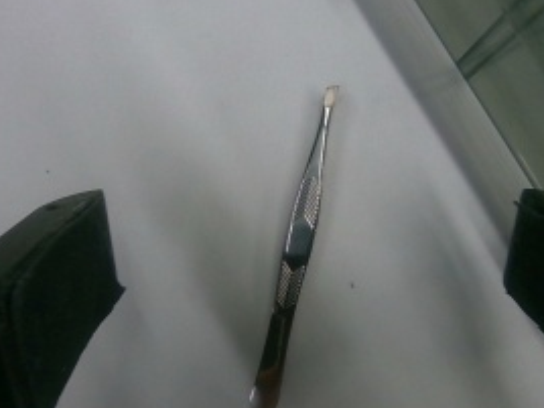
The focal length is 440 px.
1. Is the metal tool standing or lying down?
It is lying down on the surface.
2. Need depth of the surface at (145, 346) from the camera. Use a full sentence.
Relative to the camera, the surface at (145, 346) sits at a depth of 11.4 cm.
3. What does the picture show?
A pair of shiny metal tweezers lies on a white surface between two black gripper fingers.
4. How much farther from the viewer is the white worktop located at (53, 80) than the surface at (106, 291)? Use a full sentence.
Compared with the surface at (106, 291), the white worktop located at (53, 80) is farther from the lens by 3.0 cm.
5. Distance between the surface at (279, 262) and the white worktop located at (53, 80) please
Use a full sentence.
The actual distance between the surface at (279, 262) and the white worktop located at (53, 80) is close to 7.9 cm.
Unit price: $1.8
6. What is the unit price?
The unit price is $1.8.
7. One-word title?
Tweezers
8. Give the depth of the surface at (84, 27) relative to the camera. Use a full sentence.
The range from the camera to the surface at (84, 27) is 12.3 cm.
